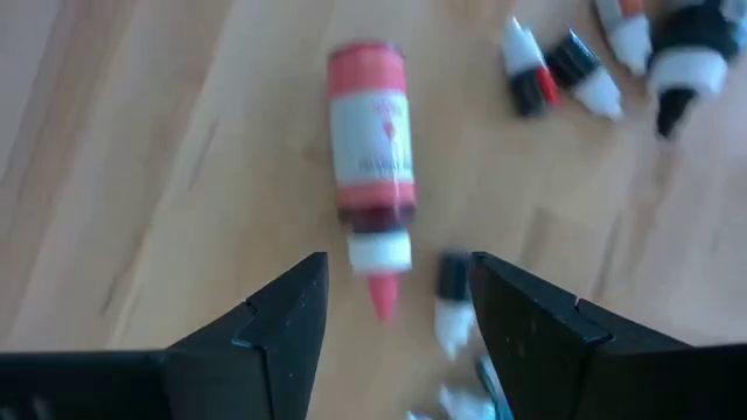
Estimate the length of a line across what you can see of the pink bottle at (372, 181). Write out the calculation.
Real span ≈ 3.0 cm
Edges: (337, 184), (413, 178)
Apparent span = sqrt((413 - 337)^2 + (184 - 178)^2) = 76 px
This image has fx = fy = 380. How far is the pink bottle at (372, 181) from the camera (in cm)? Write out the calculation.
Distance = focal length * real span / apparent span = 380 * 3.0 / 76 = 15.0 cm
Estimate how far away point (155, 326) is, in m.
0.175
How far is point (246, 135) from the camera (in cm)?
18.0
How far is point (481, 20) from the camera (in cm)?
18.9
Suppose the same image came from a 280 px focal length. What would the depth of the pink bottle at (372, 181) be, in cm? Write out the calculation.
Distance = focal length * real span / apparent span = 280 * 3.0 / 76 = 11.1 cm
